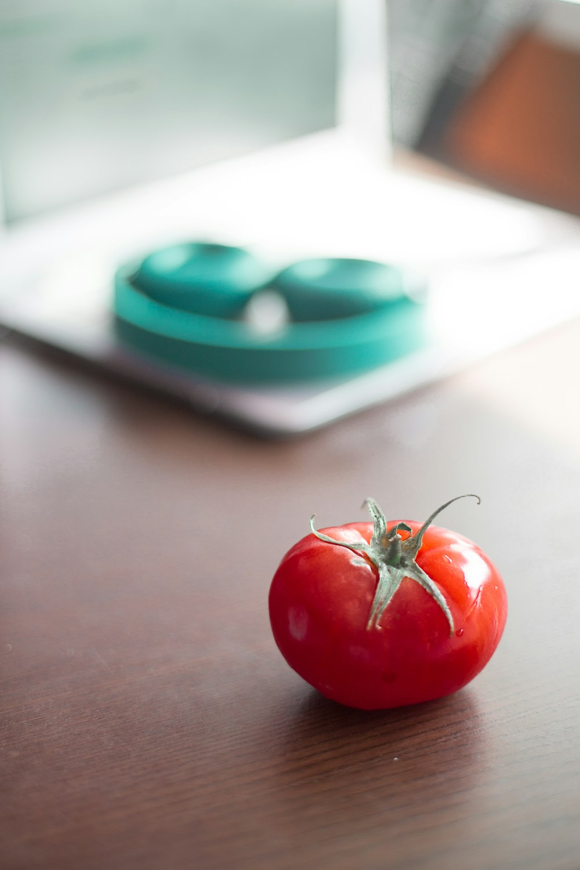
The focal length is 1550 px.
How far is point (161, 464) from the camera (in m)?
0.665
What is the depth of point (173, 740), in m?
0.485
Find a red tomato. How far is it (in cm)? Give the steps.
Pixel: (386, 611)
Endpoints: (269, 611), (506, 611)
Span in pixels = 506 - 269 = 237 px
True span ≈ 7.2 cm
Distance from the camera = focal length · true span / span in pixels = 1550 · 7.2 / 237 = 47.1 cm
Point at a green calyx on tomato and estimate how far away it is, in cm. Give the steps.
Pixel: (395, 558)
Endpoints: (365, 501), (450, 635)
Span in pixels = √((450 - 365)² + (635 - 501)²) = 159 px
True span ≈ 4.8 cm
Distance from the camera = focal length · true span / span in pixels = 1550 · 4.8 / 159 = 46.8 cm
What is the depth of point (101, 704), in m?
0.500
